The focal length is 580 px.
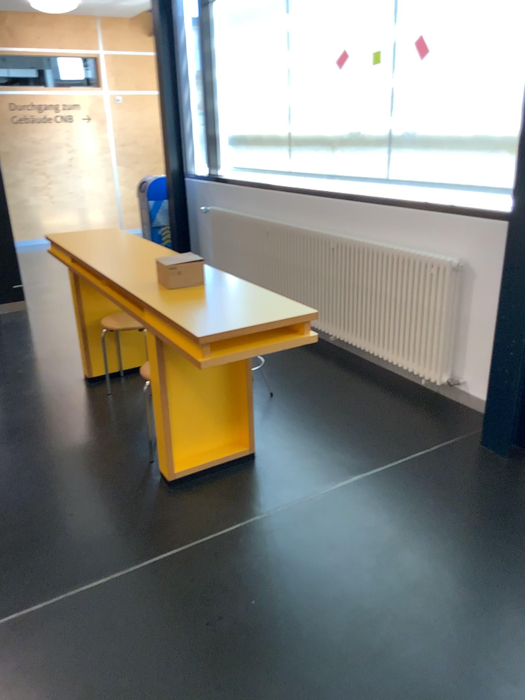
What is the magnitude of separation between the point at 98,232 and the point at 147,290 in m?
1.56

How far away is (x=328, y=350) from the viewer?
13.8ft

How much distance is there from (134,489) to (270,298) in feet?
3.63

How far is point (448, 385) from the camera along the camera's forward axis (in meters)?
3.39

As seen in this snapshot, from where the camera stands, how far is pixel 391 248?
3.55 meters

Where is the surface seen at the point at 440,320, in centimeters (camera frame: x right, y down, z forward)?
(102, -13, 328)

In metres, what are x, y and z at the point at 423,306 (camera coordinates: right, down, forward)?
(0.94, -0.21, 3.35)

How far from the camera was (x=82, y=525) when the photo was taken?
242cm

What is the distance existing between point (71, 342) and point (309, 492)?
259 cm

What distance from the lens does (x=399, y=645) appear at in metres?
1.83

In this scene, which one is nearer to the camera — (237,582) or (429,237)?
(237,582)

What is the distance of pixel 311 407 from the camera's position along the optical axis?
3385 millimetres

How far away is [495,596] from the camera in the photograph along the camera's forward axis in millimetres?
2014

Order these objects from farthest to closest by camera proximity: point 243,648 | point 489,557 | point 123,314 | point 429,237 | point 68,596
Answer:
point 123,314
point 429,237
point 489,557
point 68,596
point 243,648

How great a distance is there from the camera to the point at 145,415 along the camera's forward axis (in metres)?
3.34

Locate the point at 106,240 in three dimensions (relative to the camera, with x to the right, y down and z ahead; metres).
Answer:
(-0.98, -0.64, 3.65)

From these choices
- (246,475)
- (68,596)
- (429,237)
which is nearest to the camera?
(68,596)

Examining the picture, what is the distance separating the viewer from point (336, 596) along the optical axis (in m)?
2.02

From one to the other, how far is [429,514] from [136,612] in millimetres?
1241

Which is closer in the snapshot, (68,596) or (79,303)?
(68,596)

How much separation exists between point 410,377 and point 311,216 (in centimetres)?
142

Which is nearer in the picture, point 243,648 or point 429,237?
point 243,648

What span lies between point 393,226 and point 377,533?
6.43 ft
